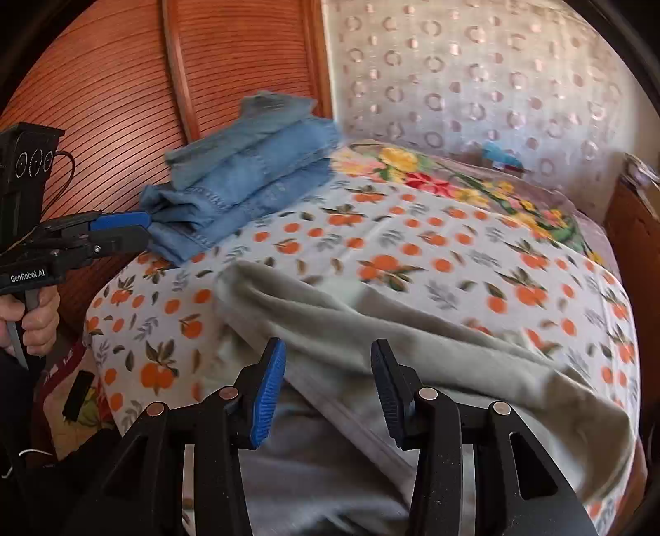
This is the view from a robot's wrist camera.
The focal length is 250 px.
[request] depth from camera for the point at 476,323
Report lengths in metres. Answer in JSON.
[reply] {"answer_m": 0.189}
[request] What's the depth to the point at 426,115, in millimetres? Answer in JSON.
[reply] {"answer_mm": 1473}
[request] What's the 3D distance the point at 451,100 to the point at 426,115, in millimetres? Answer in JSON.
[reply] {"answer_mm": 241}
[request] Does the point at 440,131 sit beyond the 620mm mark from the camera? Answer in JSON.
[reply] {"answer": true}
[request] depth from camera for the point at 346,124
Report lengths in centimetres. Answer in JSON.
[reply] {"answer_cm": 190.9}
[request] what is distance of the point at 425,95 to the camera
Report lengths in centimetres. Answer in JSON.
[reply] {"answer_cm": 136.8}
